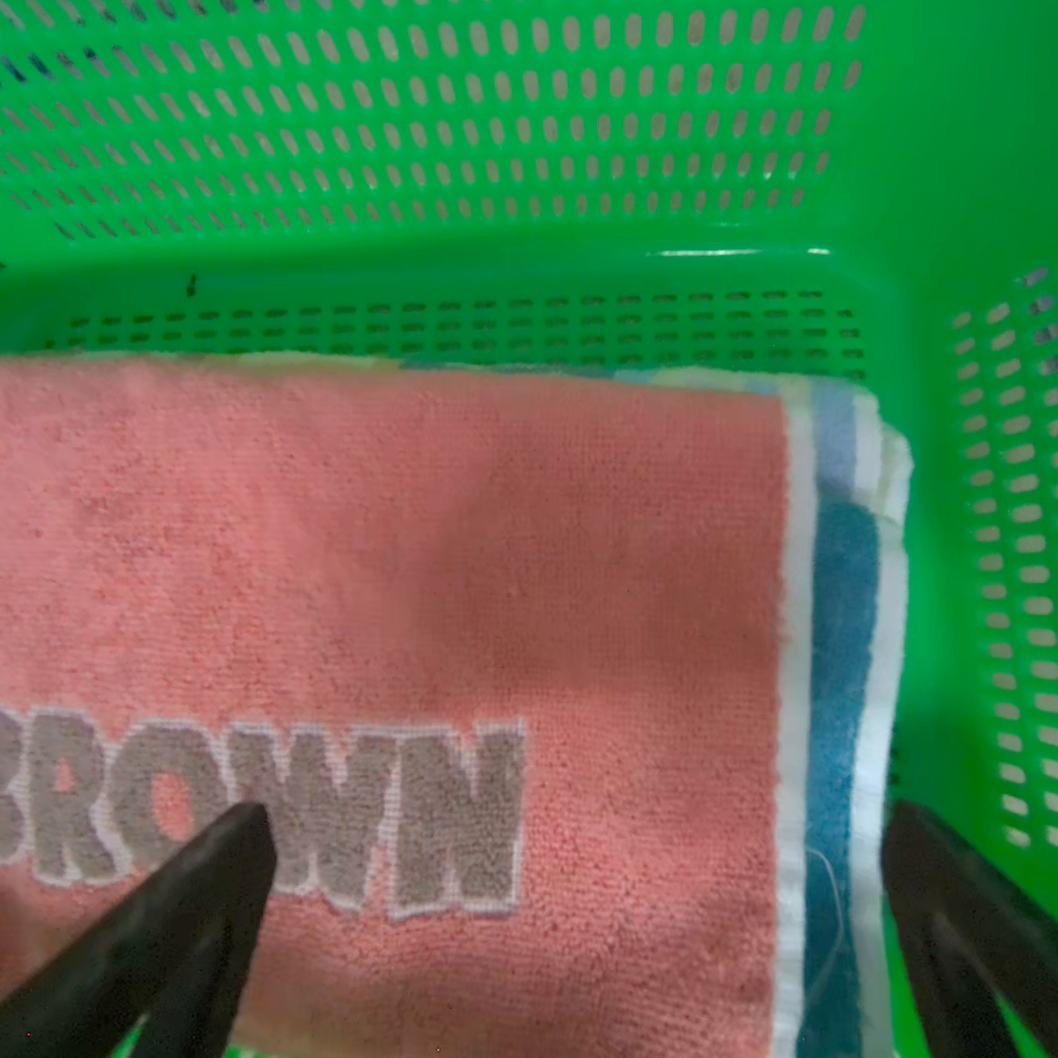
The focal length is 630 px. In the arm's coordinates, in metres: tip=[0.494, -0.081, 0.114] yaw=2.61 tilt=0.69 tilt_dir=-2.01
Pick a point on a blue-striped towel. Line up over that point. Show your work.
Blue-striped towel: pixel (842, 619)
Spot straight below the gripper: (587, 793)
Error right in the image ≈ 0.053 m
Error up in the image ≈ 0.034 m
Image right, in the arm's axes = (cos(yaw), sin(yaw)) = (cos(2.61), sin(2.61)) = (-0.862, 0.507)
Image up, in the arm's axes = (-sin(yaw), cos(yaw)) = (-0.507, -0.862)
Move = error right × image right + error up × image up = 0.053 × (-0.862, 0.507) + 0.034 × (-0.507, -0.862) = (-0.063, -0.002) m
Target = tip + move = (0.494, -0.081) + (-0.063, -0.002) = (0.431, -0.083) m
Length of the move = √((-0.063)² + (-0.002)²) = 0.063 m
Already lined up (within 0.02 m)? 0.063 ≥ 0.02, so no
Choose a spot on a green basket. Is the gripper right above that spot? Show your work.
Green basket: pixel (374, 262)
Spot straight below the gripper: (587, 793)
Error right in the image ≈ -0.072 m
Error up in the image ≈ 0.146 m
Image right, in the arm's axes = (cos(yaw), sin(yaw)) = (cos(2.61), sin(2.61)) = (-0.862, 0.507)
Image up, in the arm's axes = (-sin(yaw), cos(yaw)) = (-0.507, -0.862)
Move = error right × image right + error up × image up = -0.072 × (-0.862, 0.507) + 0.146 × (-0.507, -0.862) = (-0.012, -0.162) m
Target = tip + move = (0.494, -0.081) + (-0.012, -0.162) = (0.482, -0.243) m
Length of the move = √((-0.012)² + (-0.162)²) = 0.162 m
Lined up (within 0.02 m)? 0.162 ≥ 0.02, so no
